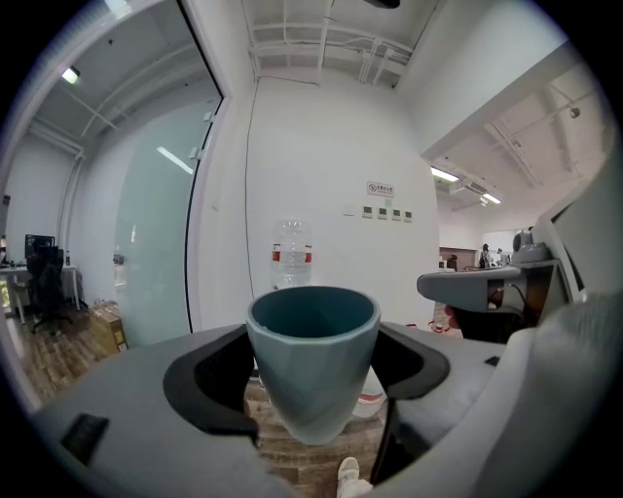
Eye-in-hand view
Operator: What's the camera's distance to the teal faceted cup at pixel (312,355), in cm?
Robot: Approx. 5.0 cm
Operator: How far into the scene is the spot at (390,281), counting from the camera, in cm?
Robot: Approx. 115.5 cm
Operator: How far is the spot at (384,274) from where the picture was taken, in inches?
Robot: Approx. 45.3 in
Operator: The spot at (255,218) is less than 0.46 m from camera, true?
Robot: Nope
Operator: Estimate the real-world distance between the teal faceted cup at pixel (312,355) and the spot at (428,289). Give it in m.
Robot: Approx. 0.140 m
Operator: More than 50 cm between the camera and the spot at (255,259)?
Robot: Yep
